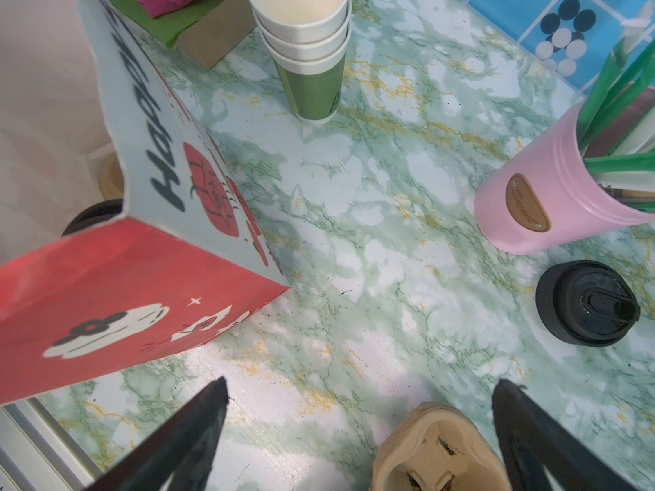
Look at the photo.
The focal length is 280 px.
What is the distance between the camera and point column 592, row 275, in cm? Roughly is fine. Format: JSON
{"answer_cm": 28}
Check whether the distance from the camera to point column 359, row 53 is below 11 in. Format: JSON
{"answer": false}
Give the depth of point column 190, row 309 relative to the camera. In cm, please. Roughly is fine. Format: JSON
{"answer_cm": 15}
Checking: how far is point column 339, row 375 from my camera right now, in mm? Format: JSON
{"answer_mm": 303}
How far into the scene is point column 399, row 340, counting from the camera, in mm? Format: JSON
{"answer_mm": 310}
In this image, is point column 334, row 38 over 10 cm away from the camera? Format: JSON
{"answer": true}
